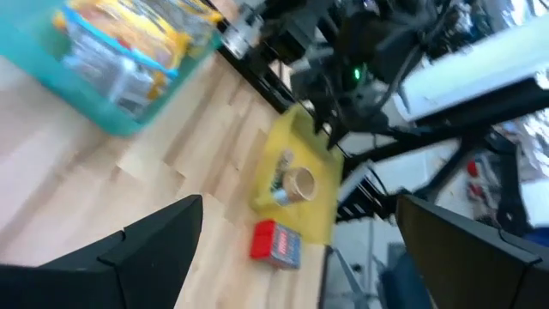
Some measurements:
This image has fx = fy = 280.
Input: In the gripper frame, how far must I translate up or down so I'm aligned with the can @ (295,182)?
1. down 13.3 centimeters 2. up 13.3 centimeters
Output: 1.
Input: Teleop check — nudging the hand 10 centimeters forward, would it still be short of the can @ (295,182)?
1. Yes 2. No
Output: 1.
